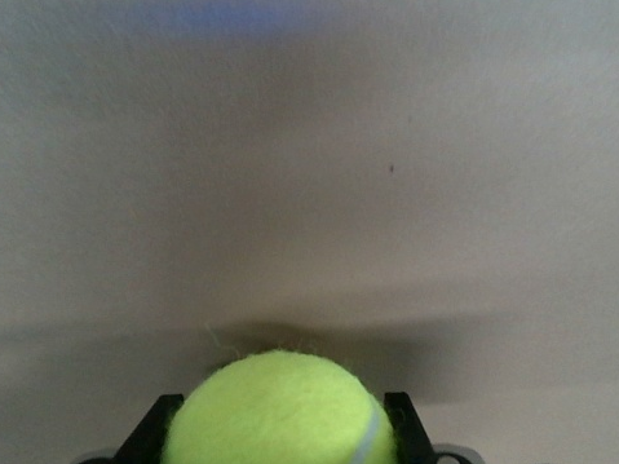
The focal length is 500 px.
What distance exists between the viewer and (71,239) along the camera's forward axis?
13.8 centimetres

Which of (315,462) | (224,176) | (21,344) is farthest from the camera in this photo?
(21,344)

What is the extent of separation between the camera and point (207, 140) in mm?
125

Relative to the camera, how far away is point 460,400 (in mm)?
166

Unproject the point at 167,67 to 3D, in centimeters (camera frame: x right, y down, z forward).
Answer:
(-3.3, -3.9, 11.8)

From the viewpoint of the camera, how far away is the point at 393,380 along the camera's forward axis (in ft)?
0.53

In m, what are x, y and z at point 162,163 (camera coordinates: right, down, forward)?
(-0.038, -0.018, 0.128)

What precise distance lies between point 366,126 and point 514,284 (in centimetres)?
6.6

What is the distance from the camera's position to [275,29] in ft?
0.37

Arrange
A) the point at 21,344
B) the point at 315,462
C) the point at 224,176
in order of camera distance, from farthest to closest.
the point at 21,344 → the point at 224,176 → the point at 315,462

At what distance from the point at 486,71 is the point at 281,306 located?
8.4cm

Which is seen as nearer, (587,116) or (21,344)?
(587,116)

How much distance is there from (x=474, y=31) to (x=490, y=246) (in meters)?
0.06

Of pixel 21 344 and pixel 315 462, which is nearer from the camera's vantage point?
pixel 315 462

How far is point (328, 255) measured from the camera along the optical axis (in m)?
0.14

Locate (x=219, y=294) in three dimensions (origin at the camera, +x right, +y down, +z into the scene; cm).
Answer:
(-2.6, 1.8, 14.7)

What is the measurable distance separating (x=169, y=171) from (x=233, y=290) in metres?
0.04

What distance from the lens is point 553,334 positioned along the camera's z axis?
0.15 m

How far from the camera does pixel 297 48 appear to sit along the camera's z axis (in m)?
0.12

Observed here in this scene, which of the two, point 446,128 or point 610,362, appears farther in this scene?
point 610,362

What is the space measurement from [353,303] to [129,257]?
0.214ft

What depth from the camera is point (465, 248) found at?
0.14m

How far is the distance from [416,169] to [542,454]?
122 millimetres
